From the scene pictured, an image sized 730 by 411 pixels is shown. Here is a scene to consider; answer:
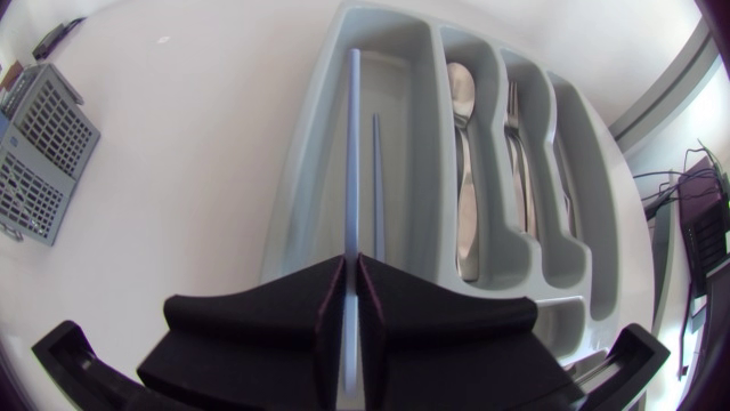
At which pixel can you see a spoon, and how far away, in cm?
(461, 126), 21.1 cm

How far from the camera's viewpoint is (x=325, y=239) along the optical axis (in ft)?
0.540

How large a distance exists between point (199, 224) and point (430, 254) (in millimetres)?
152

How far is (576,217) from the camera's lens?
19.1cm

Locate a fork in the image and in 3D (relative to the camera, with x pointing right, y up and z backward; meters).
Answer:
(516, 126), at (0.165, 0.068, -0.222)

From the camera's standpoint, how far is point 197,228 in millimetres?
157

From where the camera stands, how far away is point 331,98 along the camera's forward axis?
0.190 m

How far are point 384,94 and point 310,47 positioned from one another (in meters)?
0.102

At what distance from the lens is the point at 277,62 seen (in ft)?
0.753

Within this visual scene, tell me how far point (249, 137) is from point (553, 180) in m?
0.263

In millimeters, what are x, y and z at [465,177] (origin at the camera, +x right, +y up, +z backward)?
(87, 12, -189)

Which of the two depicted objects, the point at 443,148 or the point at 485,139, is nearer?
the point at 443,148

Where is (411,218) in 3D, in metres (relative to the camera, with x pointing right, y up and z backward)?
(0.037, -0.017, -0.168)

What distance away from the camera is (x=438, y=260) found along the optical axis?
121 mm

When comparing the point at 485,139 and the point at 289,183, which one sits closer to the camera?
the point at 289,183

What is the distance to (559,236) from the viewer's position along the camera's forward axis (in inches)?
6.34

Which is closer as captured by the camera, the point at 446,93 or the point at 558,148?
the point at 446,93

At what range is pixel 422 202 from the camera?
156 mm

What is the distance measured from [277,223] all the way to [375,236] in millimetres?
72
